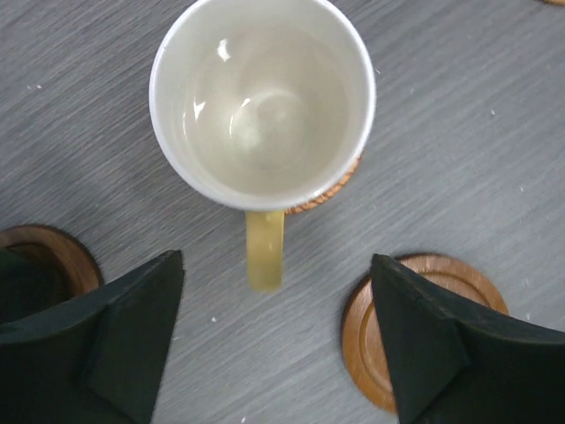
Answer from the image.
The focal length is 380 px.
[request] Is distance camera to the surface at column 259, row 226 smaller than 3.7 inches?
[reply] no
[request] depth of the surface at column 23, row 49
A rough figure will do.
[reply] 9 inches
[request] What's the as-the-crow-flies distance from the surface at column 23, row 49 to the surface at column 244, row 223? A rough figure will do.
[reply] 7 inches
